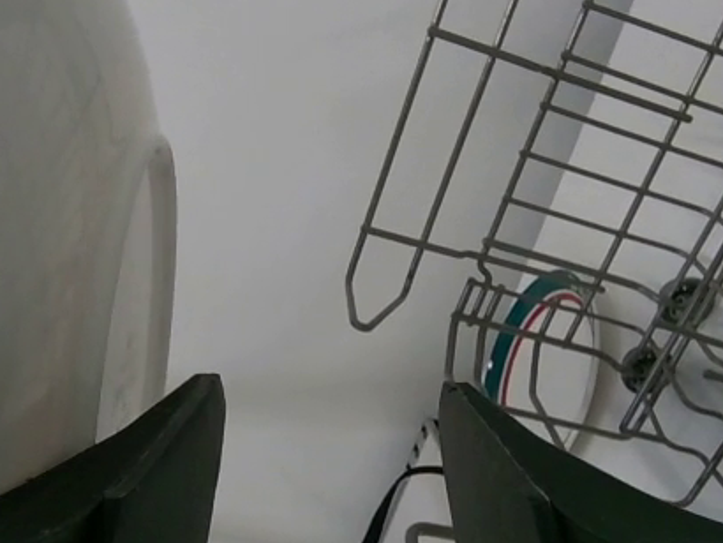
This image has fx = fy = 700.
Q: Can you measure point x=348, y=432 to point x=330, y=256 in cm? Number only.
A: 25.0
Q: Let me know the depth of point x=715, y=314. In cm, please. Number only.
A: 44.9
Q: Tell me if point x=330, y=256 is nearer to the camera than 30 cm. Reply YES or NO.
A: NO
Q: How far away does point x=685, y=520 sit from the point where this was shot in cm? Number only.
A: 7.5
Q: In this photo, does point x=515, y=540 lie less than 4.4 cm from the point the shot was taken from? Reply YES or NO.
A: NO
